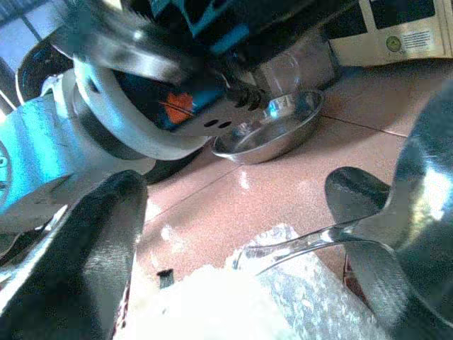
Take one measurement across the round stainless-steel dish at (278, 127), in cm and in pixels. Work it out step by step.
Actual size ≈ 13.4 cm
Edge pixels: (231, 159), (323, 97)
Size in the image = √((323 − 231)² + (159 − 97)²) = 111 px
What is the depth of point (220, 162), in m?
0.403
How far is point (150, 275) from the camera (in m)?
0.254
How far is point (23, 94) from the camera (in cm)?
38.8
